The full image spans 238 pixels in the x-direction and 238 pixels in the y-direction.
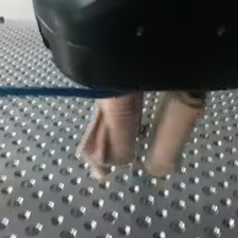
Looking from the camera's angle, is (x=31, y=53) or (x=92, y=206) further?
(x=31, y=53)

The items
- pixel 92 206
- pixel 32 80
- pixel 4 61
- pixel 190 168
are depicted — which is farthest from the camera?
pixel 4 61

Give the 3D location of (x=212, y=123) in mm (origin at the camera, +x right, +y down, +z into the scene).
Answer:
(89, 4, 352)

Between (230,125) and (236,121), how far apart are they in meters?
0.012

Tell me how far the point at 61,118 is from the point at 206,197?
156mm

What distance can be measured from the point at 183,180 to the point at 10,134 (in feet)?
0.487

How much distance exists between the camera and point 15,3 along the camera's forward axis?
114.9 cm

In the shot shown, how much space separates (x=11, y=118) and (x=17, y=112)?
0.013 meters

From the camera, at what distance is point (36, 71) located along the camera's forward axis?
0.458 m

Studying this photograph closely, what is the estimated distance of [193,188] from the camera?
25.4 centimetres

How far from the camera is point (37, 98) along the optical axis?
1.250 feet

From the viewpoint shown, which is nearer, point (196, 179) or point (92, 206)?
point (92, 206)

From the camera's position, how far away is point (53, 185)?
250 mm

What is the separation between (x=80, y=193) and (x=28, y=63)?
0.283 meters

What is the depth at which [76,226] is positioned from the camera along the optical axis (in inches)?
8.51

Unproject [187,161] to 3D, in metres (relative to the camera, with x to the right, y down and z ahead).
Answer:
(0.053, 0.033, 0.286)

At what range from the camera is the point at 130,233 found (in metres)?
0.212

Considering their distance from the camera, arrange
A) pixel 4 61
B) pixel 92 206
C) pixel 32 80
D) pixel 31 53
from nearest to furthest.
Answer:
pixel 92 206, pixel 32 80, pixel 4 61, pixel 31 53

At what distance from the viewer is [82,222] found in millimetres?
219

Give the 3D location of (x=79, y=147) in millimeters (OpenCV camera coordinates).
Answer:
(-32, 23, 296)

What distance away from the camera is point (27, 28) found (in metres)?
0.657

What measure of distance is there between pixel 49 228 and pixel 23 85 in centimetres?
23.1
